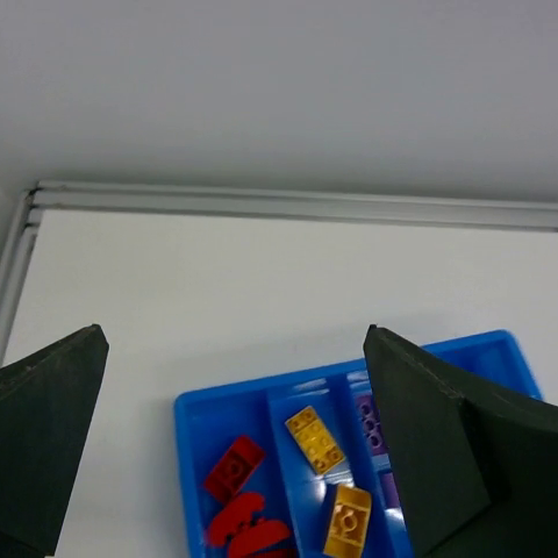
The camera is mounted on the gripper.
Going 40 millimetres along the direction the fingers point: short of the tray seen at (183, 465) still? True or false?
True
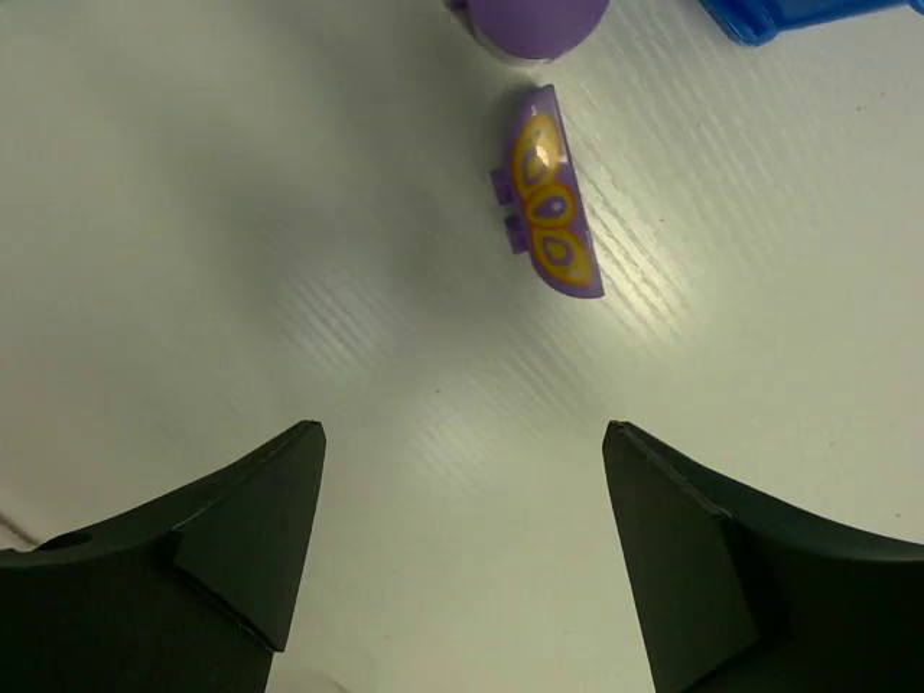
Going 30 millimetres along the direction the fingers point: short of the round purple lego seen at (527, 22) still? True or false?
True
